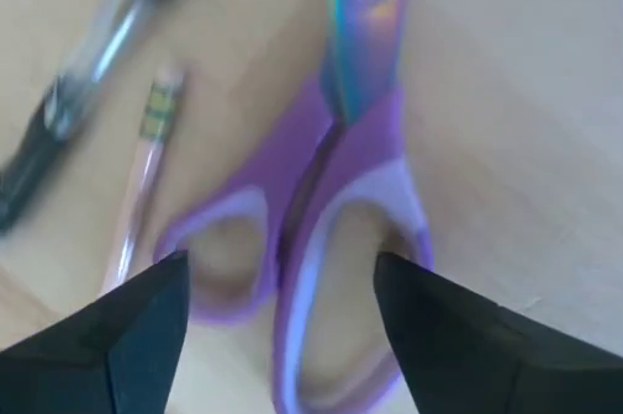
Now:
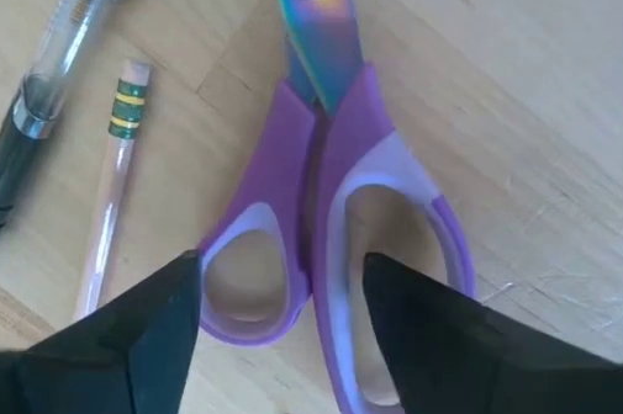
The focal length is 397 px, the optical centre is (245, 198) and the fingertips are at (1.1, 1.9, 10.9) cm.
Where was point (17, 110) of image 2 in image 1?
[48, 106]
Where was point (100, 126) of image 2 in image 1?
[131, 127]
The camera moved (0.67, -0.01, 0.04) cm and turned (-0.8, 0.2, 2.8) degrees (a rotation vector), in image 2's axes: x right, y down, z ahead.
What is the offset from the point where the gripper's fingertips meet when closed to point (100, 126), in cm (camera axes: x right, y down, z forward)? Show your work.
Same point in image 1: (131, 127)
Lens distortion: small
With the camera's turn undone = (131, 127) rotated by (0.8, -0.2, -2.8) degrees = (126, 127)
Shift in x = 126 - 100 = 26 px
Pixels from centre = 126 - 245 = -119 px
Depth = (focal length * move right - pixels from centre * move ahead) / shift = (397 * 0.67 - (-119) * 0.04) / 26 = (265.99 - (-4.76)) / 26 = 270.75 / 26 = 10.4 cm
Right of the camera = (x - centre x) * depth / focal length = (100 - 245) * 10.4 / 397 = -3.8 cm
Down from the camera = (y - centre y) * depth / focal length = (126 - 198) * 10.4 / 397 = -1.9 cm
From the fingertips = (right, down, depth) - fingertips = (-3.8, -1.9, 10.4) - (1.1, 1.9, 10.9) = (-4.9, -3.8, -0.5) cm
Is that point where the fingertips would close? no
